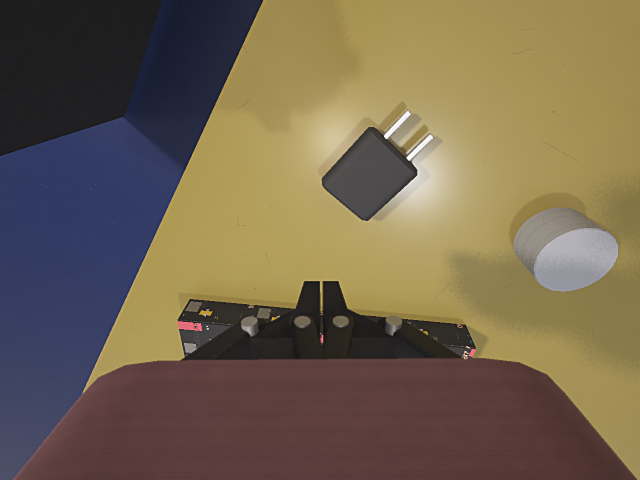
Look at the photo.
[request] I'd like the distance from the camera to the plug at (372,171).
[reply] The plug at (372,171) sits about 7.5 inches away.
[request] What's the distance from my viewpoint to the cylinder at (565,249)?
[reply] About 7.6 inches from the camera.
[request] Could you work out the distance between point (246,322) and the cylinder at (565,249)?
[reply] It's about 7.7 inches.
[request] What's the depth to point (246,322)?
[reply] Estimated at 3.6 inches.
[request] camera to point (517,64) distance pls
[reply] Somewhere near 6.8 inches.
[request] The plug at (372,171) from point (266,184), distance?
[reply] It comes to 2.8 inches.
